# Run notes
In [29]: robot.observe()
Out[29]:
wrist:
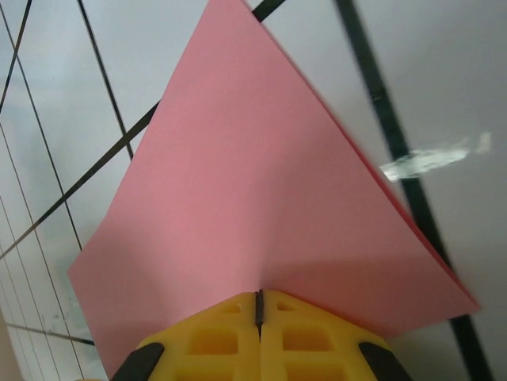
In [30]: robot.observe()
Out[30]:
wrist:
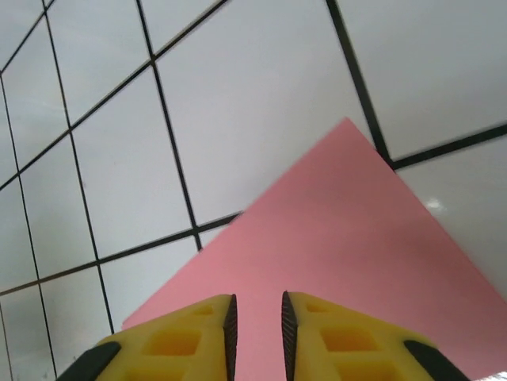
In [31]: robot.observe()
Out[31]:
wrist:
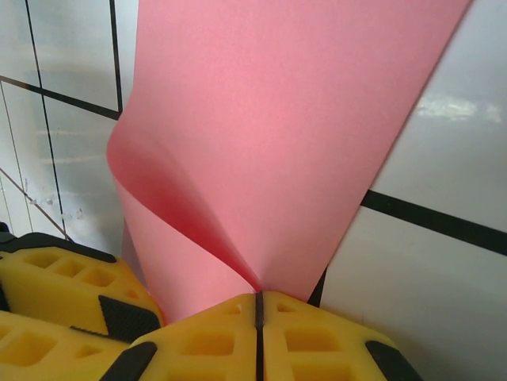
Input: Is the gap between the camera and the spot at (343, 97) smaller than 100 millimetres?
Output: Yes
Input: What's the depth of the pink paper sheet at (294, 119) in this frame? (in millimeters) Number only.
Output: 74
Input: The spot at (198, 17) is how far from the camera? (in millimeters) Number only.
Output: 87
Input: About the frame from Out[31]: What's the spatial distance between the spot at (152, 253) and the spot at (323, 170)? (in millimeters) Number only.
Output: 88
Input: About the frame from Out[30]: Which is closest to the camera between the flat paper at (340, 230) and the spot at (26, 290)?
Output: flat paper at (340, 230)
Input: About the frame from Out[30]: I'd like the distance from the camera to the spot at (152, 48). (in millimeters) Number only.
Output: 177
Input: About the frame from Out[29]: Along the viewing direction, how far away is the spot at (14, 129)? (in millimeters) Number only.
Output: 243
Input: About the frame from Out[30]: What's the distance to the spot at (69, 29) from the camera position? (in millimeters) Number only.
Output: 225
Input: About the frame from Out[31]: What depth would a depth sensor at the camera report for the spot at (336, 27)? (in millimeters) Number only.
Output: 62
